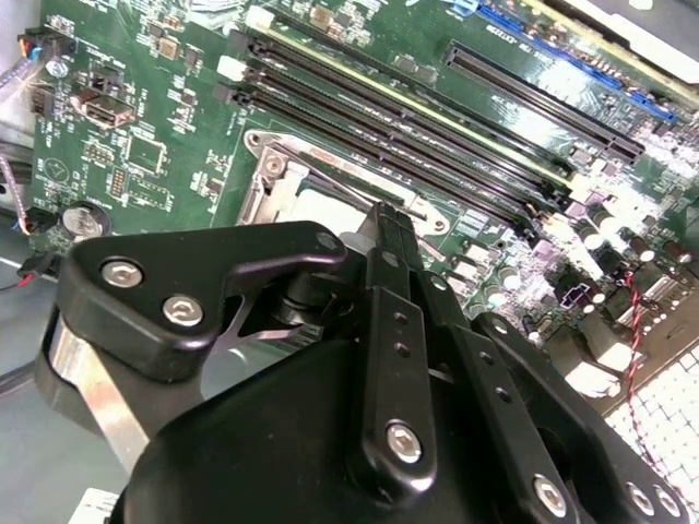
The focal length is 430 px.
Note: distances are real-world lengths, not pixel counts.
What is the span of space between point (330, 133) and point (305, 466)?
0.148m

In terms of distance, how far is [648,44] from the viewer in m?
0.103

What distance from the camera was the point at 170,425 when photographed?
6.0 cm

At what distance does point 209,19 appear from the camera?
0.550ft

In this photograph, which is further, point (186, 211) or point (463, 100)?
point (186, 211)

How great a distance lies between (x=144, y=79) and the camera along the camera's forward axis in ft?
0.597

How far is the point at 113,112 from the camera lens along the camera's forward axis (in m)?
0.178

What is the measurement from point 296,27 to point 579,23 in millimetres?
101

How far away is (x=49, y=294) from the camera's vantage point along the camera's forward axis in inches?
9.00

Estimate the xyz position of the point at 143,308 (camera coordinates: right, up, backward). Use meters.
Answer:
(-0.033, -0.008, -0.069)

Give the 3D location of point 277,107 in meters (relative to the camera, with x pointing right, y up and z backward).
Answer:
(-0.029, 0.063, -0.179)

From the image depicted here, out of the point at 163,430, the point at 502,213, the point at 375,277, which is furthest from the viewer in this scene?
the point at 502,213

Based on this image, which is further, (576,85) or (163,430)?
(576,85)

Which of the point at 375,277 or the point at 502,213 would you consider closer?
the point at 375,277

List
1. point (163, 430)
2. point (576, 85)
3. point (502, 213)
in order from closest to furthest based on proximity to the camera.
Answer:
point (163, 430) → point (576, 85) → point (502, 213)

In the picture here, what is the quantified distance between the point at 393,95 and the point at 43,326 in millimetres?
201

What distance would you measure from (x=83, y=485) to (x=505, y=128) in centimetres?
22.3

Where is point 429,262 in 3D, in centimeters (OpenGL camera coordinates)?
(4.1, -0.1, -21.8)

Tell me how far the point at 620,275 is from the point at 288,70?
170 mm

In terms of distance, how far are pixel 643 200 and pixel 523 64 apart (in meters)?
0.086

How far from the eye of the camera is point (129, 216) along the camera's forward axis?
219 mm

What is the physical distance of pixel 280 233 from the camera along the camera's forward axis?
10.8 cm

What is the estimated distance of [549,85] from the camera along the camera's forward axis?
0.556ft
